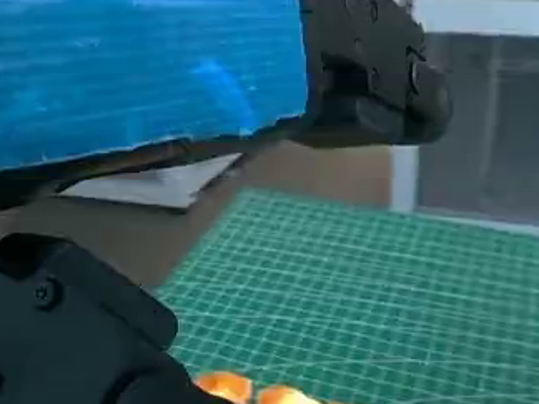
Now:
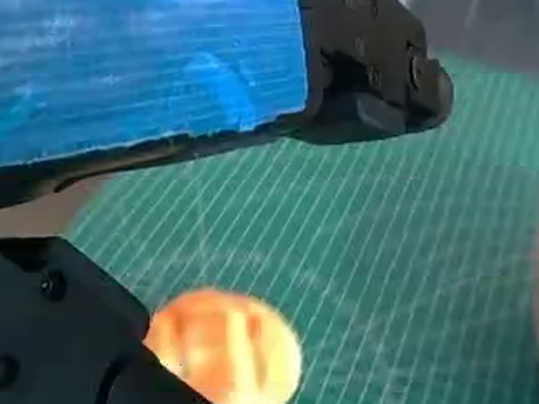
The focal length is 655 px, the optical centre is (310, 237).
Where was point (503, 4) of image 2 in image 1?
[515, 148]
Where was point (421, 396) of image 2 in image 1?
out of view
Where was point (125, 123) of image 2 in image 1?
on the gripper
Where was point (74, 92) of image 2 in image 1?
on the gripper
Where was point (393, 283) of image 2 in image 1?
out of view
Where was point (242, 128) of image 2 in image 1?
on the gripper
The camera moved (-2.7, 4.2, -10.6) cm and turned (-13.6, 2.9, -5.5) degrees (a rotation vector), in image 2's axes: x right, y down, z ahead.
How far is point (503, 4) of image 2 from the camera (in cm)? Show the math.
Match in image 1: (515, 148)
Lens distortion: small
Without the rotation = (515, 148) rotated by (13.6, -2.9, 5.5) degrees = (506, 4)
Parallax in x = 506 - 503 = 3 px, too small to triangulate
Depth by eye ≈ 152.3 cm
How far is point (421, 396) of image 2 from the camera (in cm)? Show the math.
Match in image 1: out of view, so can't triangulate
Depth by eye ≈ 32.4 cm
